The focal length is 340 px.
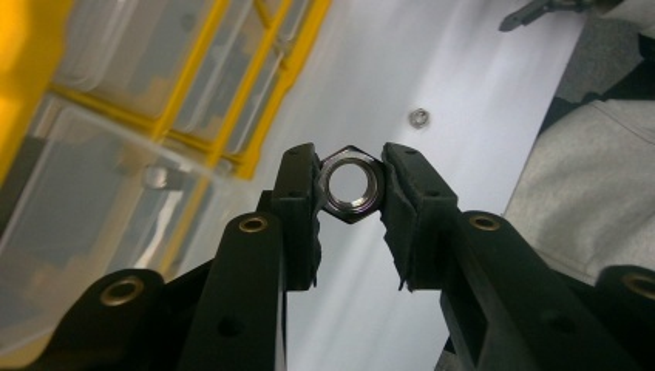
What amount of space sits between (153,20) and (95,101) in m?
0.05

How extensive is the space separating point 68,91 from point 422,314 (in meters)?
0.40

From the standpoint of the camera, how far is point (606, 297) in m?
0.06

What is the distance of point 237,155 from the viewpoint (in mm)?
364

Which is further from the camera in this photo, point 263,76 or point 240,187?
point 240,187

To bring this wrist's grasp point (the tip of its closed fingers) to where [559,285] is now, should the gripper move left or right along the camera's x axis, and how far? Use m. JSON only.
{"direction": "right", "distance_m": 0.031}

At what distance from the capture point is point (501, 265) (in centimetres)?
6.3

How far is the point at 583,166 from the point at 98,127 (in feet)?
1.62

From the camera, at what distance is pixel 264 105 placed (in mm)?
390

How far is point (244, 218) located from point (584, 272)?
43.9 cm

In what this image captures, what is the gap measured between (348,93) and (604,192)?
323 millimetres

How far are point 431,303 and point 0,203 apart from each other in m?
0.40

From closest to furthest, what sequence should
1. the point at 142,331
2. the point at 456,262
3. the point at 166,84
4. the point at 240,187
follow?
the point at 142,331
the point at 456,262
the point at 166,84
the point at 240,187

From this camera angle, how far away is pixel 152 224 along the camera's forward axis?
23.2 cm

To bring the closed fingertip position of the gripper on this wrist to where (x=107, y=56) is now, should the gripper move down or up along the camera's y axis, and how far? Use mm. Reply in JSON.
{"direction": "up", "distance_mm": 55}

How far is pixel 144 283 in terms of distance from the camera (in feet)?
0.21

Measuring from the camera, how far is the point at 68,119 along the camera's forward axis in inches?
5.25

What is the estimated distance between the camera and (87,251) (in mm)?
177

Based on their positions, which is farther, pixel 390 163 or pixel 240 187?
pixel 240 187

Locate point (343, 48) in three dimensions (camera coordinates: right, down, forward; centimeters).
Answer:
(2.0, -17.3, 42.1)

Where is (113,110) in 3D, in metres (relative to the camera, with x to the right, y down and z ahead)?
(-0.108, -0.038, 0.168)

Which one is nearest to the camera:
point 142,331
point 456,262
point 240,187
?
point 142,331

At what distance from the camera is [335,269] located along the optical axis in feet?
1.35

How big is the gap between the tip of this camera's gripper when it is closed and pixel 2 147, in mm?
122

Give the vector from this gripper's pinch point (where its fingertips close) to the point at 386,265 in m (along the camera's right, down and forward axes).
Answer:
(0.062, 0.095, 0.297)

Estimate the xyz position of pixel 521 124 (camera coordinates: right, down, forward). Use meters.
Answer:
(0.236, -0.075, 0.406)

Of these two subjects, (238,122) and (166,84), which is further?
(238,122)
